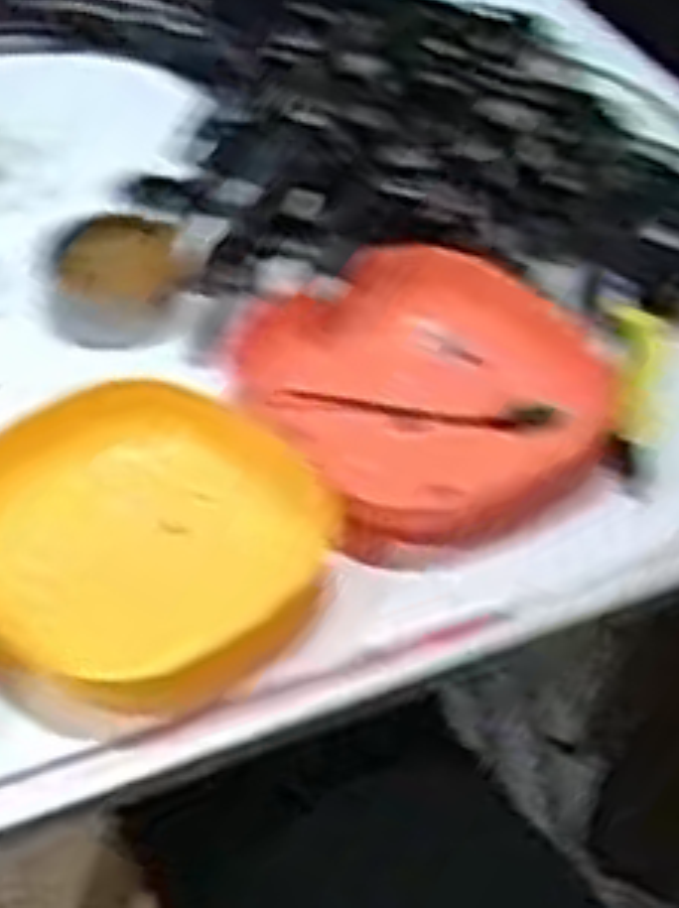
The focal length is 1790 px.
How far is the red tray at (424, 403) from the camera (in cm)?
74.6
